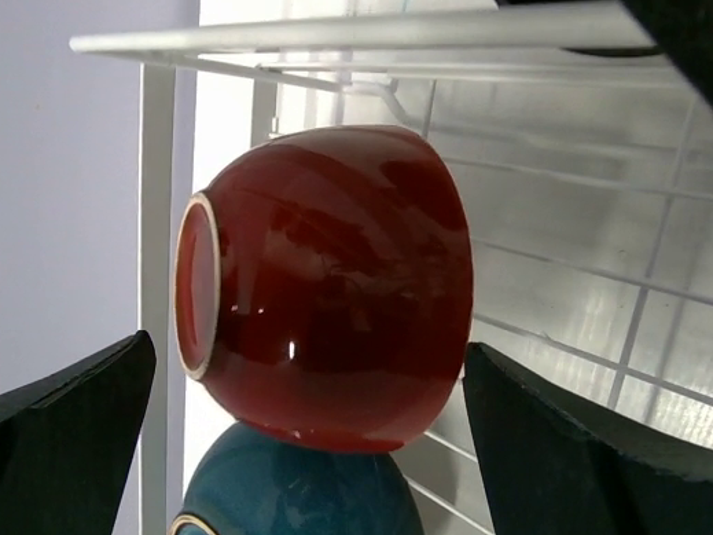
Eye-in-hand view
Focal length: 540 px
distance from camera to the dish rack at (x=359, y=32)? Somewhere near 9.1 centimetres.
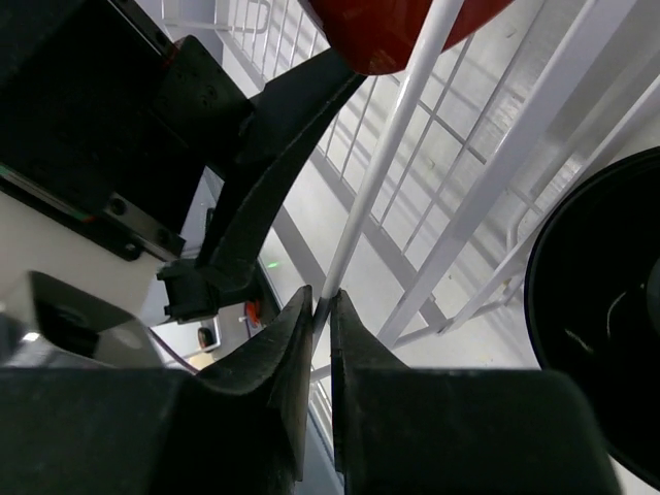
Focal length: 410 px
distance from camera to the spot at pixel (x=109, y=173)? Somewhere near 13.1 centimetres.
